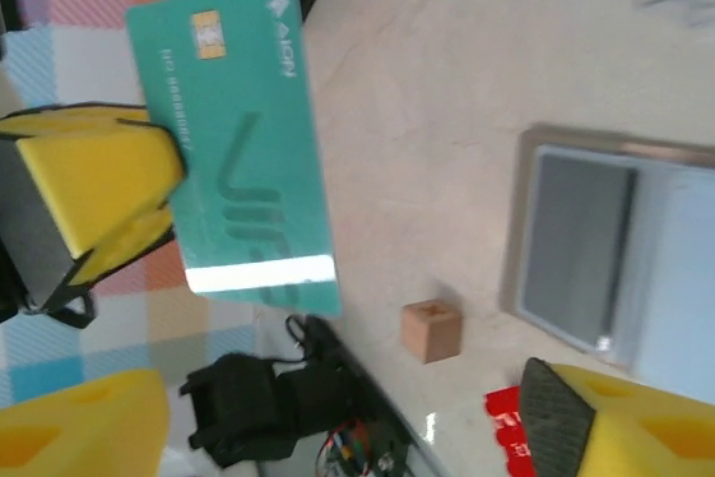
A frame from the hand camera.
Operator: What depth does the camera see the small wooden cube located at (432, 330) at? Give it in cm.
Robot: 32.5 cm
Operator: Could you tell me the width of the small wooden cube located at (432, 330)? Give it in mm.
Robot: 41 mm
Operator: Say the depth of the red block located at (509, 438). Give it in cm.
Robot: 27.2 cm
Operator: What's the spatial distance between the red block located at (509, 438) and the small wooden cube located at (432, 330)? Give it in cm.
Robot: 7.7 cm
